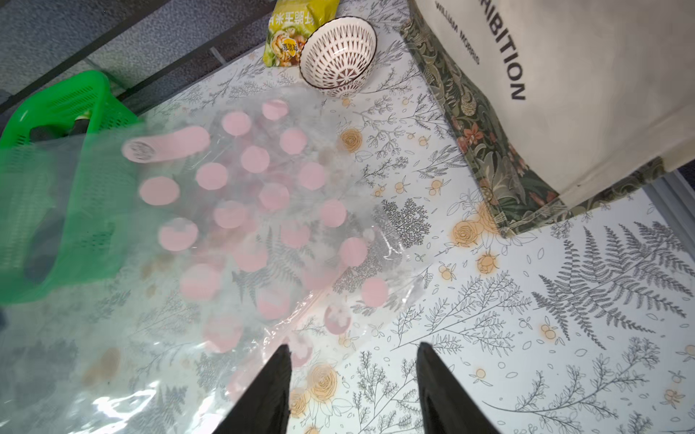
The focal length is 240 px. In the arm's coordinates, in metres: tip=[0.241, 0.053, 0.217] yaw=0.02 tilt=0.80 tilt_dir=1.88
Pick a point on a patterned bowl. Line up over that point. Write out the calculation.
Patterned bowl: at (336, 64)
Spot straight below the gripper: (402, 319)
Offset right in the image ~ -0.083 m
Offset up in the image ~ 0.354 m
Image right, in the arm's axes = (cos(yaw), sin(yaw)) = (cos(0.02), sin(0.02)) = (1.000, 0.020)
Image up, in the arm's axes = (-sin(yaw), cos(yaw)) = (-0.020, 1.000)
Move = offset right * image right + offset up * image up = -0.083 * (1.000, 0.020) + 0.354 * (-0.020, 1.000) = (-0.090, 0.352) m
Goal = tip + move = (0.241, 0.053) + (-0.090, 0.352) = (0.151, 0.405) m
Length of the move = sqrt((-0.090)**2 + 0.352**2) = 0.363 m
Lined up to begin with (within 0.02 m)? 0.363 >= 0.02, so no
